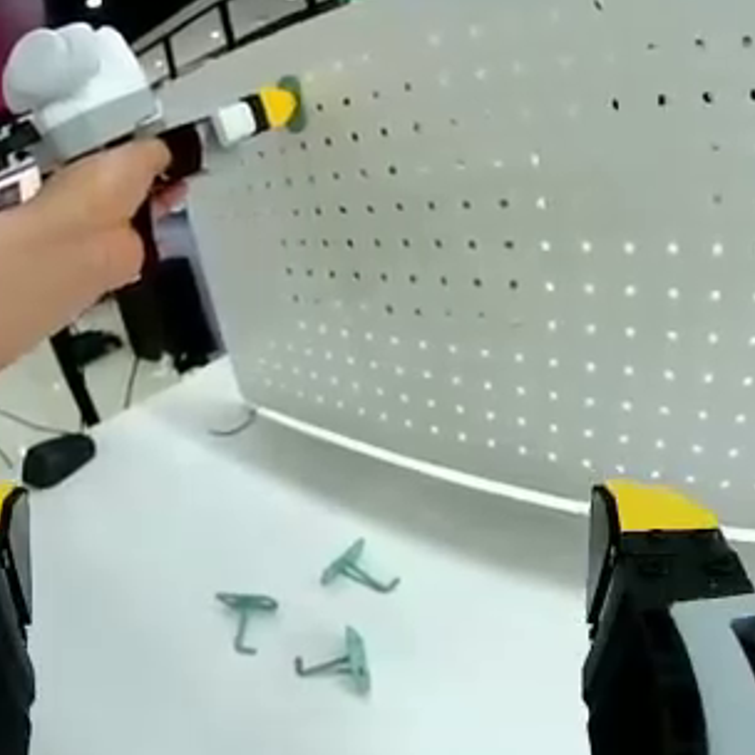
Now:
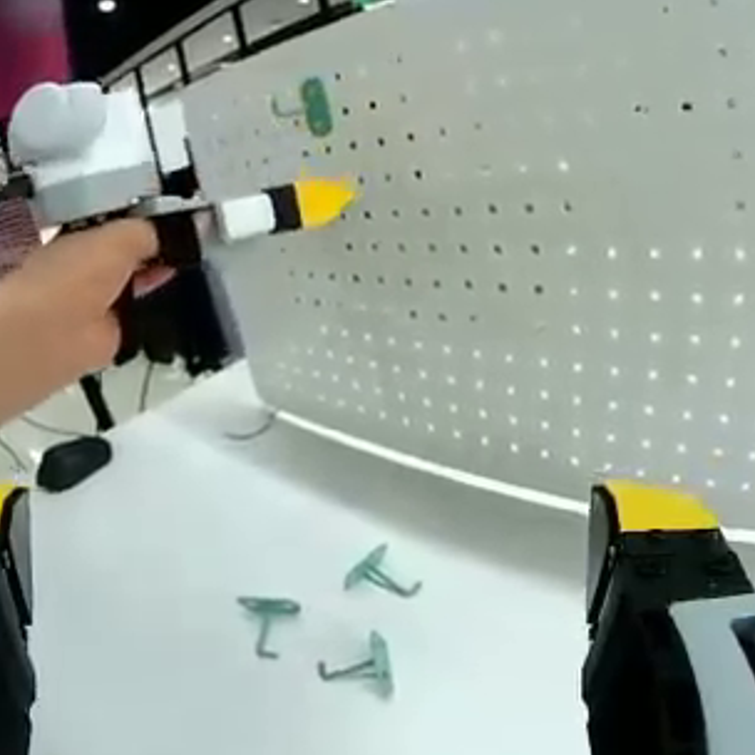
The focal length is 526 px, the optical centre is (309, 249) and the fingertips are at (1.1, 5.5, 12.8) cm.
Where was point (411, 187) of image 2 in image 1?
[386, 183]
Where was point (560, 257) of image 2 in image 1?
[535, 251]
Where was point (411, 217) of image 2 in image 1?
[386, 212]
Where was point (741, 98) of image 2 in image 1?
[719, 91]
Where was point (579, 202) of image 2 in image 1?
[556, 196]
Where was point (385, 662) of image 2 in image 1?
[361, 659]
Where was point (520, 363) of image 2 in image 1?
[496, 359]
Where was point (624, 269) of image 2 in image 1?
[599, 264]
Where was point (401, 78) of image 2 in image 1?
[377, 73]
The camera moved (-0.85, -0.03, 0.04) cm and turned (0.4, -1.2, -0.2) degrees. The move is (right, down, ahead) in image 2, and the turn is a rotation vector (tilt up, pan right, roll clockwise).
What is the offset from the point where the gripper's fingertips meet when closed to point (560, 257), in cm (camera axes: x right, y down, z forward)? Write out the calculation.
In image 1: (535, 251)
Lens distortion: too large to triangulate
Depth by eye ≈ 28.7 cm
Right of the camera ≈ 14.9 cm
Down from the camera ≈ 0.4 cm
From the fingertips = (right, down, depth) − fingertips = (14.9, 0.4, 28.7) − (1.1, 5.5, 12.8) = (13.8, -5.1, 15.9) cm
If I closed now, would that point be between the fingertips? no
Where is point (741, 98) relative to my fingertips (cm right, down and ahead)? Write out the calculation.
In image 1: (719, 91)
Lens distortion: too large to triangulate
Depth by eye ≈ 18.4 cm
Right of the camera ≈ 21.1 cm
Down from the camera ≈ -7.4 cm
From the fingertips = (right, down, depth) − fingertips = (21.1, -7.4, 18.4) − (1.1, 5.5, 12.8) = (20.0, -12.9, 5.6) cm
If I closed now, would that point be between the fingertips? no
